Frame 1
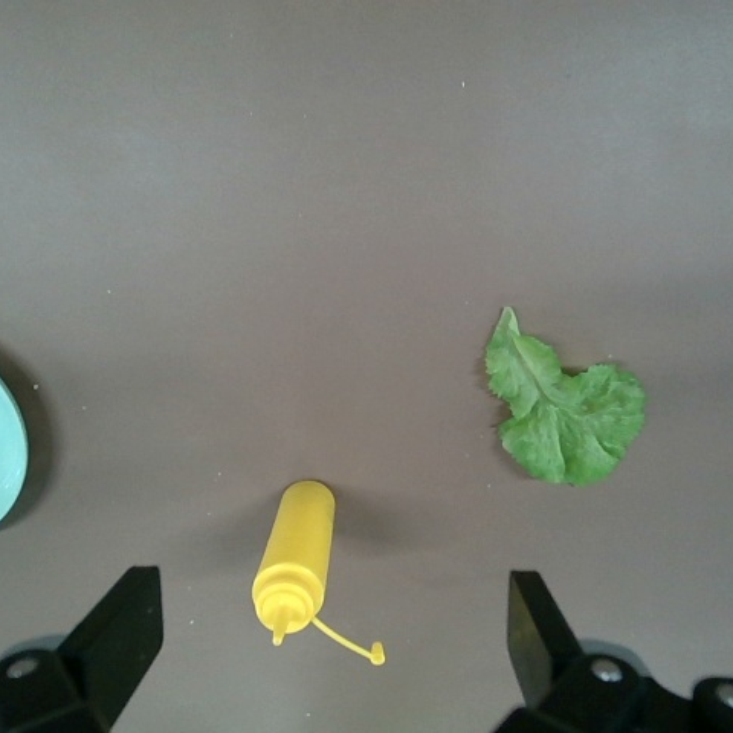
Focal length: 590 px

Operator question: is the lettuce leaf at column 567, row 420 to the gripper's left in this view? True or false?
False
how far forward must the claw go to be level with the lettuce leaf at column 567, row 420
Projected onto the approach axis, the distance from the fingertips to the lettuce leaf at column 567, row 420 comes to 12.8 in.
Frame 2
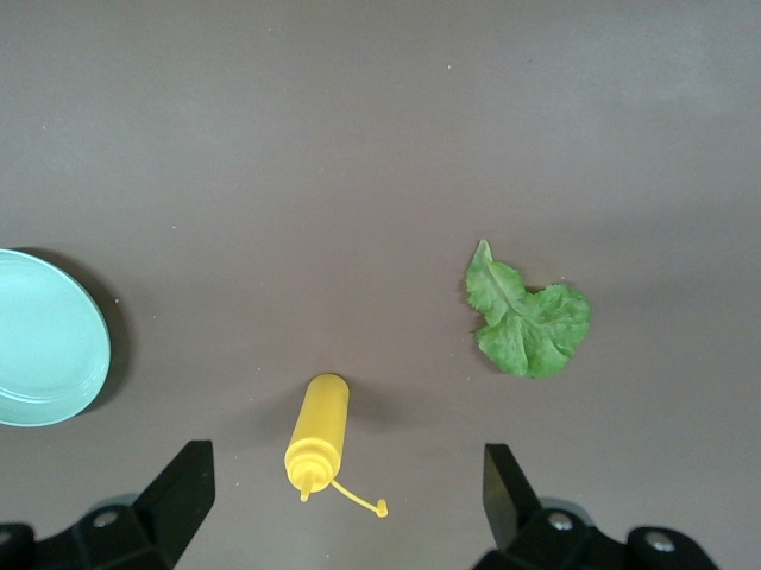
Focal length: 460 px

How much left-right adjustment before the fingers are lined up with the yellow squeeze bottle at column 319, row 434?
Taken left-right from the claw, the yellow squeeze bottle at column 319, row 434 is located 1.7 in left.
